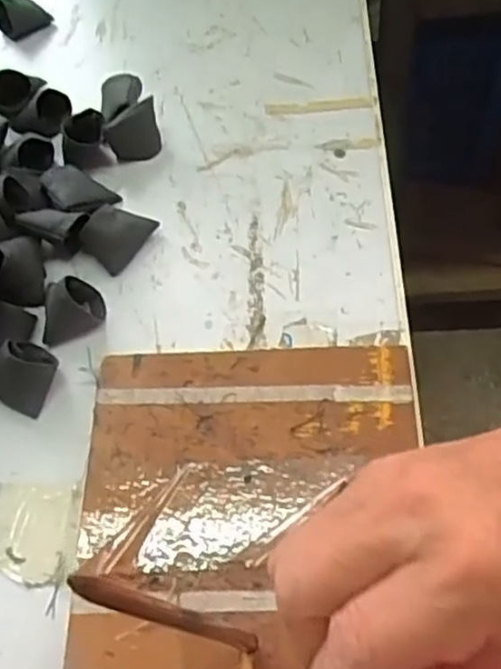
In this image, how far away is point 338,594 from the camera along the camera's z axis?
185 mm

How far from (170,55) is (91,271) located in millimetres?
197

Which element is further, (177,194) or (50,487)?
(177,194)

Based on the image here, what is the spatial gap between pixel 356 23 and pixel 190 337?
0.962 feet

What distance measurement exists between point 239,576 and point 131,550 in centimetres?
5.8

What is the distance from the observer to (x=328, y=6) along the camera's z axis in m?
0.559

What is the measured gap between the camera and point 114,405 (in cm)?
40.6

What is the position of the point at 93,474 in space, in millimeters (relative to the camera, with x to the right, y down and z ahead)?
(-85, 75, 388)

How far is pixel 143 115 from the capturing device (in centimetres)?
48.8

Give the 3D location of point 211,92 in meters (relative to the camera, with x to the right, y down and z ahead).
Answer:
(-0.029, -0.181, 0.526)

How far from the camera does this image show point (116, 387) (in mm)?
410

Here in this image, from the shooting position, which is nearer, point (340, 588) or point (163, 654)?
point (340, 588)

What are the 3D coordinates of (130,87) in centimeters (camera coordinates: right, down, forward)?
(-8.4, -17.2, 49.0)

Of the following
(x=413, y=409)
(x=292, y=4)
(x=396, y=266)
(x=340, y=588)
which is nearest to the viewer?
(x=340, y=588)

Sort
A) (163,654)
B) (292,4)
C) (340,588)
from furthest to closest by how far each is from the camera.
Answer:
(292,4) > (163,654) > (340,588)

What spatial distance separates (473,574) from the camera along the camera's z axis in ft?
0.531

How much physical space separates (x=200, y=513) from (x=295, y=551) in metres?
0.185

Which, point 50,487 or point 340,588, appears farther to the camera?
point 50,487

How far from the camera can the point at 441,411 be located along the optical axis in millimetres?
1190

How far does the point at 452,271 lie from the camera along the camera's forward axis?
1.071 metres

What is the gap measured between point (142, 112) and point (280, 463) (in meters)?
0.262

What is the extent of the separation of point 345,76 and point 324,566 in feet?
1.382

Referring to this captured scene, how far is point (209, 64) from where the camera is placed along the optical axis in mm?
535
